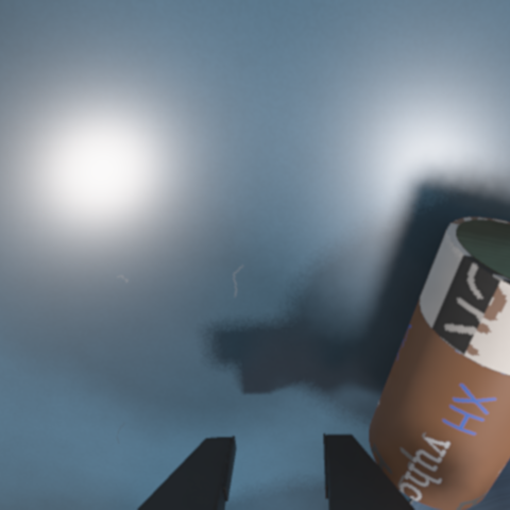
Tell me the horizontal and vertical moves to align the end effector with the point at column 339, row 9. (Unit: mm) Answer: 14 mm to the right and 101 mm up
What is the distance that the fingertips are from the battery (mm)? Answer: 61 mm
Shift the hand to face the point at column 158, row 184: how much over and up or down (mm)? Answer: 25 mm to the left and 66 mm up
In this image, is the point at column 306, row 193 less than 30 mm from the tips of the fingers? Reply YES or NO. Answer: NO
